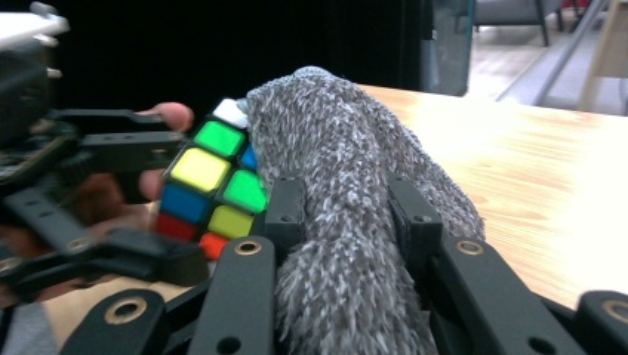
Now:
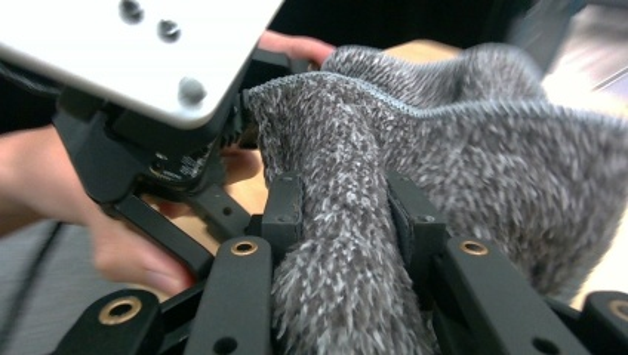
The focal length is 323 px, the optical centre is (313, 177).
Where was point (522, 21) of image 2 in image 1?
[426, 46]
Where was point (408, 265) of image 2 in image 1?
on the gripper
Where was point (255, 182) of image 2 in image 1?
hidden
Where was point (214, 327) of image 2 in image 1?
on the gripper
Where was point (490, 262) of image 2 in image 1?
on the gripper
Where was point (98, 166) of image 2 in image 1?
out of view
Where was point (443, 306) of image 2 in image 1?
on the gripper
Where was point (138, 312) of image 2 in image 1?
on the gripper
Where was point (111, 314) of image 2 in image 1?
on the gripper
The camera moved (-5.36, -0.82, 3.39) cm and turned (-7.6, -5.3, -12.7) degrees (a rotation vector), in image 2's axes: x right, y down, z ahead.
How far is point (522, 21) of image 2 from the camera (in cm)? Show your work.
Same point in image 1: (426, 46)
Lens distortion: small
Corrected for the turn = (426, 46) rotated by (7.6, 5.3, 12.7) degrees = (503, 22)
Disparity in x = 503 - 522 = -19 px
Pixels from centre = 503 - 313 = 190 px
Depth = (focal length · move right - pixels from centre · move ahead) / disparity = (323 · (-5.36) - 190 · 3.39) / (-19) = (-1731.28 - 644.1) / (-19) = -2375.38 / (-19) = 125.0 cm
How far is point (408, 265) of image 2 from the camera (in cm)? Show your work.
Same point in image 1: it moves with the camera, so can't triangulate
Depth ≈ 7.6 cm
